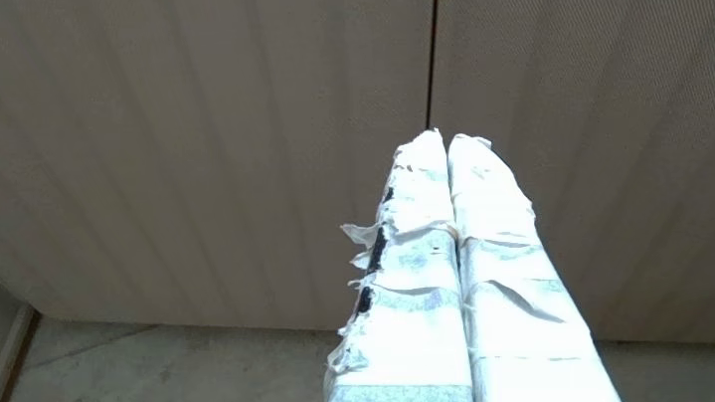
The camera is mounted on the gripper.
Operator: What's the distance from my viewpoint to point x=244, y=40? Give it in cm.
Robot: ~36.6 centimetres
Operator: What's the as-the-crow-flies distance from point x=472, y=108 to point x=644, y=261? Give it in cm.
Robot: ~26.4 centimetres
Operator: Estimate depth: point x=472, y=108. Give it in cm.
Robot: ~40.0 centimetres
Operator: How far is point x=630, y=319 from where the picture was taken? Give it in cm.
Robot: ~66.3 centimetres
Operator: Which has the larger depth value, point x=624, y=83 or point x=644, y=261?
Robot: point x=644, y=261
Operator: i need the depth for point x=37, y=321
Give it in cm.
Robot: ~81.5 centimetres
